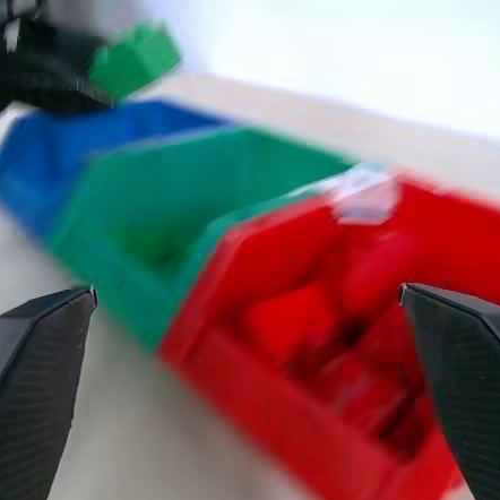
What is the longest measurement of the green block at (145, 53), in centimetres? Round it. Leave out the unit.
5
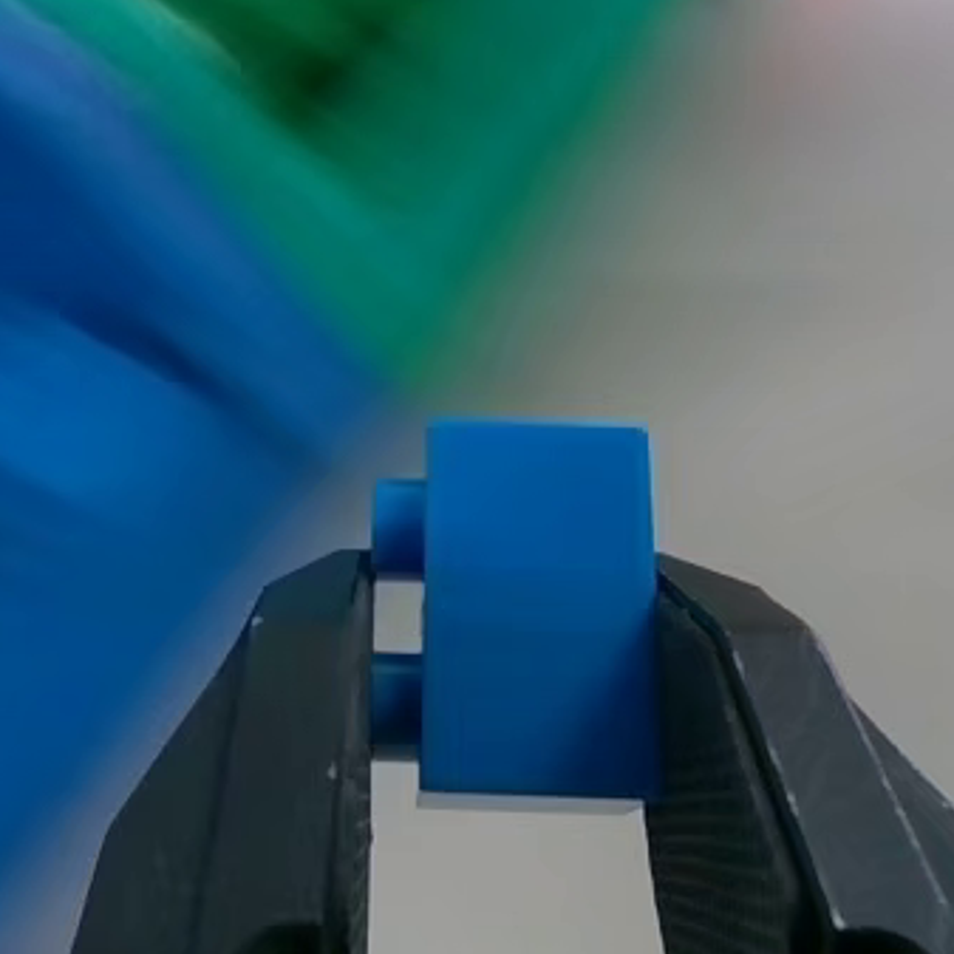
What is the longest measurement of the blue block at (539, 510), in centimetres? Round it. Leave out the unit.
3
